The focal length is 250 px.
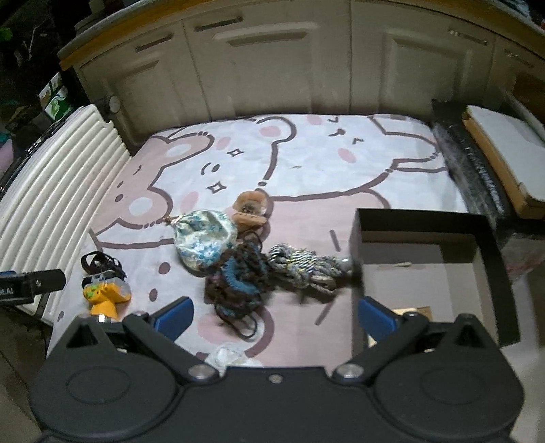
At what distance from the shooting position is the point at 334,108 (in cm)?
54.0

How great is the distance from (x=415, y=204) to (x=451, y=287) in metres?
0.16

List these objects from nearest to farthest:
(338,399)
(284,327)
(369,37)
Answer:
1. (338,399)
2. (284,327)
3. (369,37)

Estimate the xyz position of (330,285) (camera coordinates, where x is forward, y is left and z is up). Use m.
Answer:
(0.307, -0.067, -0.060)

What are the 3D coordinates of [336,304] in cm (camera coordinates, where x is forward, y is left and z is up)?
(30.4, -7.5, -8.5)

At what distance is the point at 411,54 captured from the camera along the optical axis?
400mm

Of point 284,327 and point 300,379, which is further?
point 284,327

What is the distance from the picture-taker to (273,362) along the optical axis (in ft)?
0.86

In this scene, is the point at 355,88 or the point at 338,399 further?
the point at 355,88

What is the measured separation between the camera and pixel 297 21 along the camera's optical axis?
1.224 ft

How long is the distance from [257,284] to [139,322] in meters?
0.23

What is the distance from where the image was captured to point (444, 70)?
1.357ft

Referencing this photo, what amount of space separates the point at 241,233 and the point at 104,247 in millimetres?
268

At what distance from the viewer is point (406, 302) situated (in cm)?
29.1

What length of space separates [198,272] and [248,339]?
5.03 inches

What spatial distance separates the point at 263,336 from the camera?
28.1 centimetres

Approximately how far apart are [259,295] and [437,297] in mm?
240

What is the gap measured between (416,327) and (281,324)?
0.23 meters

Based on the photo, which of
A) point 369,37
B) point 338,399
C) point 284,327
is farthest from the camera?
point 369,37

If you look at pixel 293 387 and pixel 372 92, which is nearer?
pixel 293 387

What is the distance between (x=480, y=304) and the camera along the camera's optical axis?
0.27m

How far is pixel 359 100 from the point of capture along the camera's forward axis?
51.6 centimetres

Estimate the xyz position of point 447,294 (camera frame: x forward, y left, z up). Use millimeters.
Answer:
(285, -235, -80)
